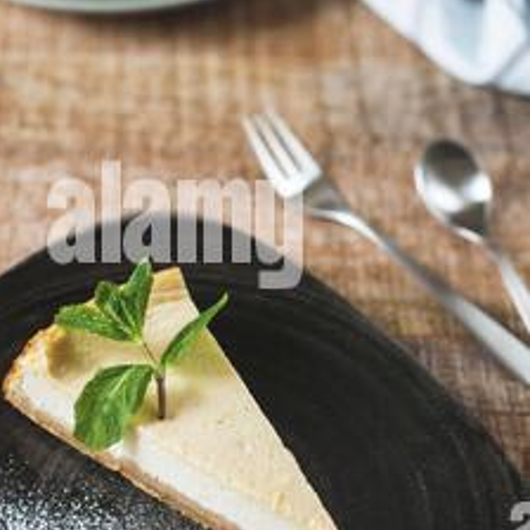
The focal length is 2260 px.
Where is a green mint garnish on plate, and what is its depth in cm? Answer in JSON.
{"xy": [126, 379], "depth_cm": 67.8}
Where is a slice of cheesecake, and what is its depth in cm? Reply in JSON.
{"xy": [192, 438], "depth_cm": 68.1}
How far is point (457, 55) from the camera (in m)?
0.871
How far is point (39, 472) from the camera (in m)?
0.689
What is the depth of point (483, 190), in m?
0.811
